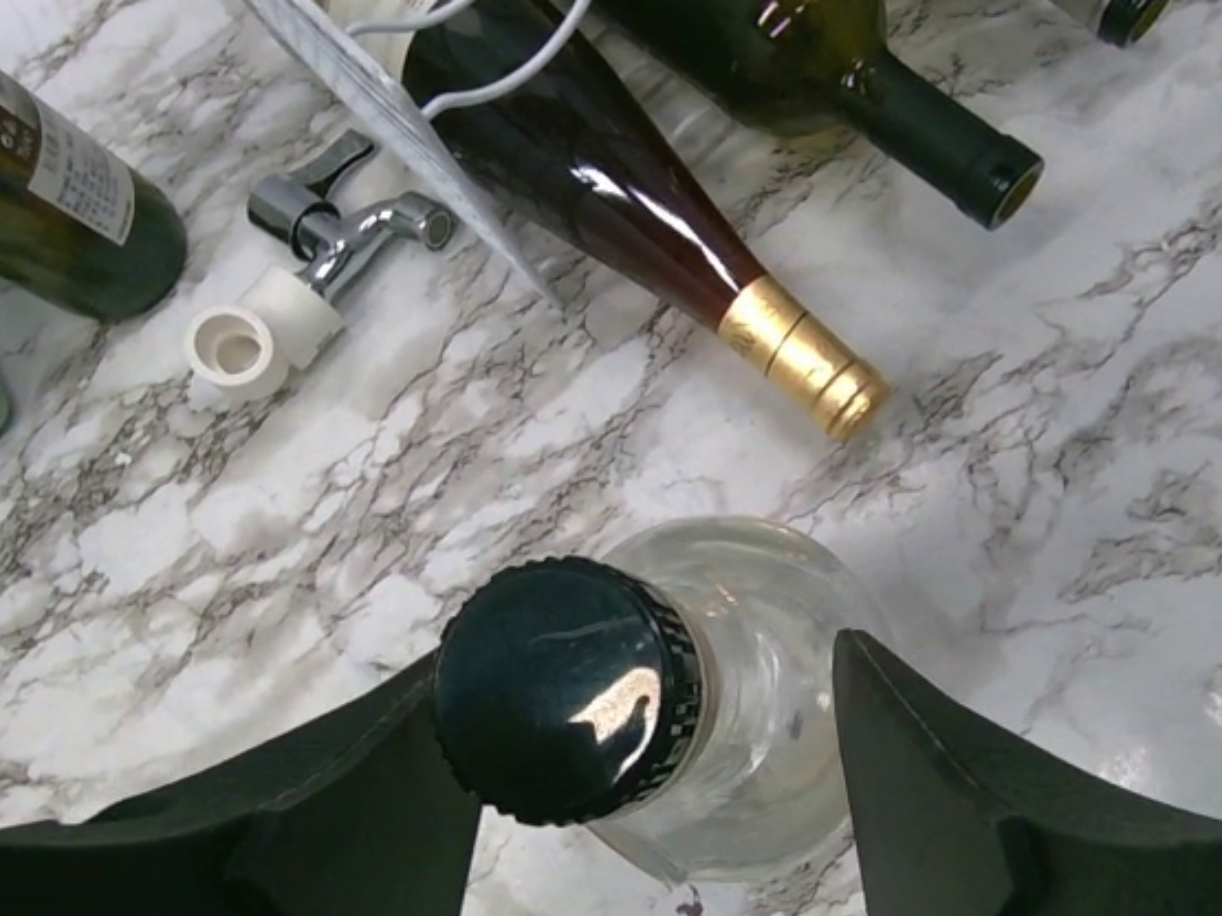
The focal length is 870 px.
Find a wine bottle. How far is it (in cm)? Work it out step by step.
Location: (89, 236)
Edge pixels: (8, 279), (104, 150)
Span in pixels = √((104 − 8)² + (279 − 150)²) = 161 px
True span ≈ 6.8 cm
Depth = focal length × true span ÷ span in pixels = 870 × 6.8 ÷ 161 = 36.7 cm
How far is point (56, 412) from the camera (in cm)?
41.1
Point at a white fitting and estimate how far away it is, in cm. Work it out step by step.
Location: (245, 346)
Edge pixels: (205, 378), (313, 291)
Span in pixels = √((313 − 205)² + (378 − 291)²) = 139 px
True span ≈ 5.6 cm
Depth = focal length × true span ÷ span in pixels = 870 × 5.6 ÷ 139 = 35.1 cm
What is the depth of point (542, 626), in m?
0.089
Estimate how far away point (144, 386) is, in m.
0.406
